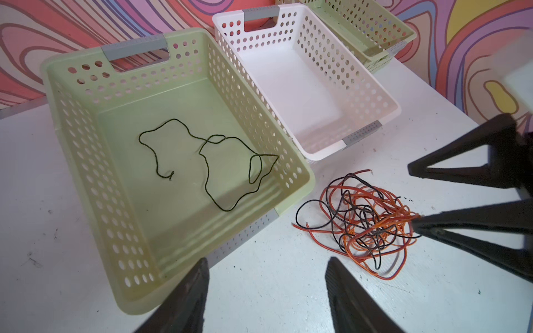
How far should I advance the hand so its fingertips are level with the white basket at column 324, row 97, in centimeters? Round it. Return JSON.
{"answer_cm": 35}
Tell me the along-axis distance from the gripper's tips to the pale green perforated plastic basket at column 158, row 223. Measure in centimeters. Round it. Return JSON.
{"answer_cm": 12}
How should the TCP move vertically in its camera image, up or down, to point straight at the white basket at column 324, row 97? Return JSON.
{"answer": "up"}
